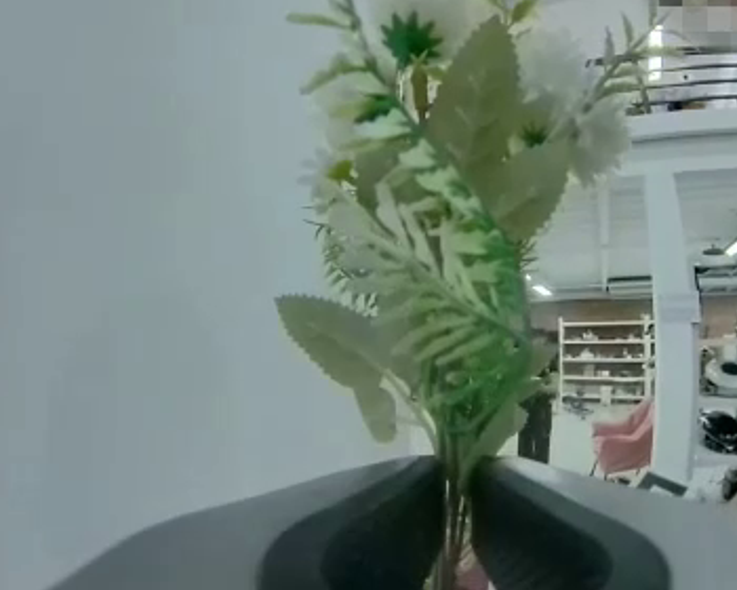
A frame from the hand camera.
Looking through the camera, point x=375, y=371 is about 10.7 cm away.
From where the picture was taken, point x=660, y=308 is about 150.1 cm away.
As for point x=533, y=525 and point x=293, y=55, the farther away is point x=293, y=55.
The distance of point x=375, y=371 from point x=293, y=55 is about 57.1 cm.
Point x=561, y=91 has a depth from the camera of 8.5 cm.
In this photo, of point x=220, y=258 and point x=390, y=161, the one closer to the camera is point x=390, y=161.
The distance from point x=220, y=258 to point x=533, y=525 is 41.4 cm.
